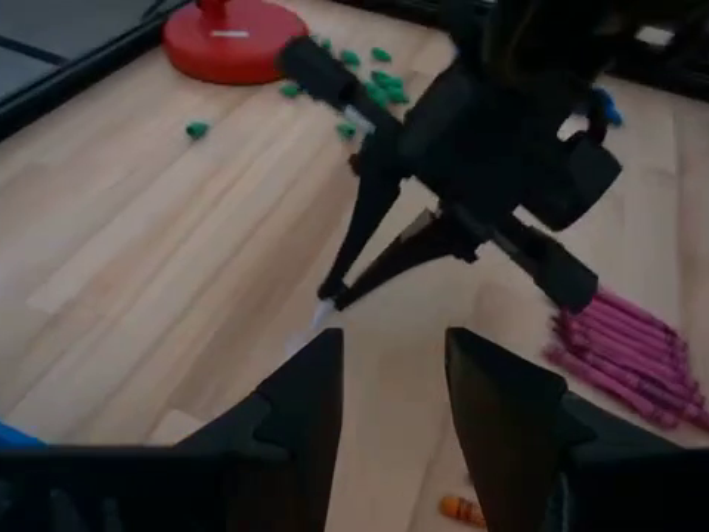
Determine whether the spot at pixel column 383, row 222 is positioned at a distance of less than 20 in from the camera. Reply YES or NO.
YES
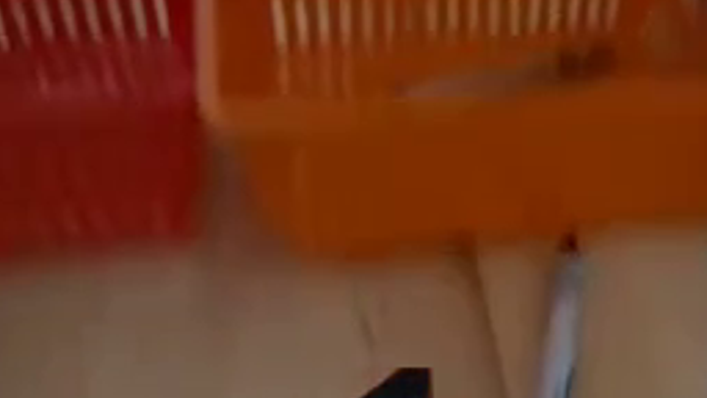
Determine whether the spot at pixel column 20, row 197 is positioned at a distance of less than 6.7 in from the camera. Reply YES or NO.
NO
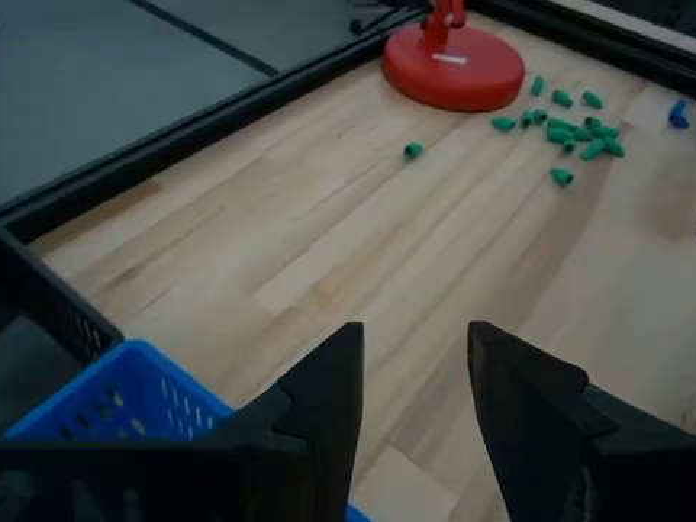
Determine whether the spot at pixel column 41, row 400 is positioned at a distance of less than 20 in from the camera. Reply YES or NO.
YES
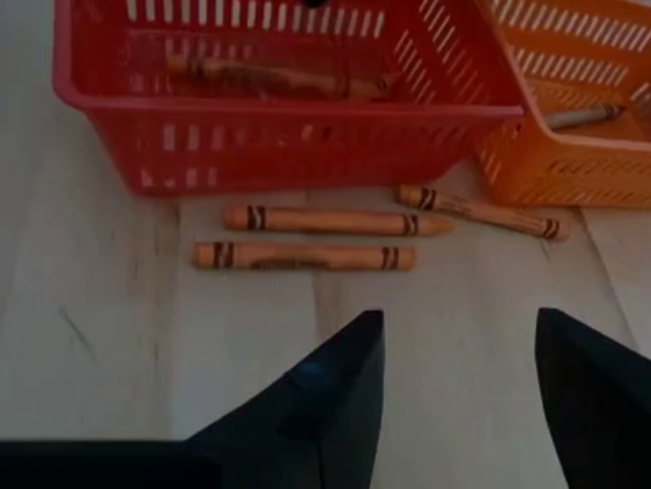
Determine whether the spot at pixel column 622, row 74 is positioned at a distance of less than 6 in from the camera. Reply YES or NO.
NO
